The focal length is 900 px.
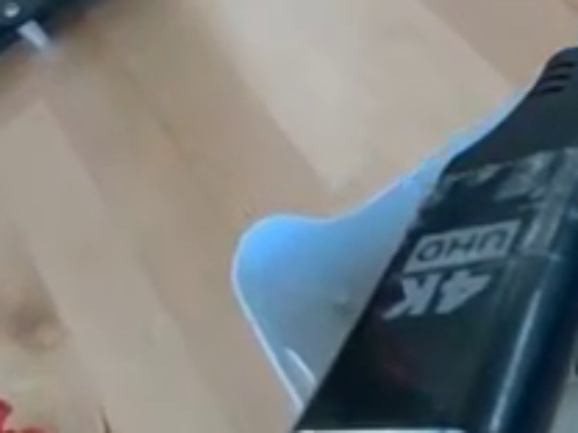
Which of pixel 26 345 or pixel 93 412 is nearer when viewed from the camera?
pixel 93 412

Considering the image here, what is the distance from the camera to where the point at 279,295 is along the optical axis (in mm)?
323

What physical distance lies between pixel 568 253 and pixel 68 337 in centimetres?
38.5

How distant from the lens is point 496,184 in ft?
0.332

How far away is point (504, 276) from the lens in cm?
8.7

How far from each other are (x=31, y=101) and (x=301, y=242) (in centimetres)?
28.4

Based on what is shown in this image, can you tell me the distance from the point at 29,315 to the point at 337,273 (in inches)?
7.44

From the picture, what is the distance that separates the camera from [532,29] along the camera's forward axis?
1.398 feet

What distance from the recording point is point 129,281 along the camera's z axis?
447 mm

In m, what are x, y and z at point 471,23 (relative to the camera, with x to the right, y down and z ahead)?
(0.089, -0.093, 0.444)

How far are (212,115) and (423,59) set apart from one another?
0.375 feet

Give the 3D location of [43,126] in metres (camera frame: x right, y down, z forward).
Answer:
(-0.136, -0.049, 0.536)

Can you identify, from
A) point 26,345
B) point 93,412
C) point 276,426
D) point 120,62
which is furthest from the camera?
point 120,62

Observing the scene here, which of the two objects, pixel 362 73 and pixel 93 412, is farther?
pixel 362 73

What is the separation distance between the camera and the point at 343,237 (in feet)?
1.112

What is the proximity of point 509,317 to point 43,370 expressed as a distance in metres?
0.389

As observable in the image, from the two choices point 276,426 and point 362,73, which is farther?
point 362,73

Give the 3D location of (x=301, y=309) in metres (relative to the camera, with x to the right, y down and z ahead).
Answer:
(0.005, 0.035, 0.337)

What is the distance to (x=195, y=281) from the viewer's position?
0.430m

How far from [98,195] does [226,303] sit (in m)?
0.112

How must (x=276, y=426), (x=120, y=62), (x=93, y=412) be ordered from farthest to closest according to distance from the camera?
1. (x=120, y=62)
2. (x=93, y=412)
3. (x=276, y=426)

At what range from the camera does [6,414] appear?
0.424 meters

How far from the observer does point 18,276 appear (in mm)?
481
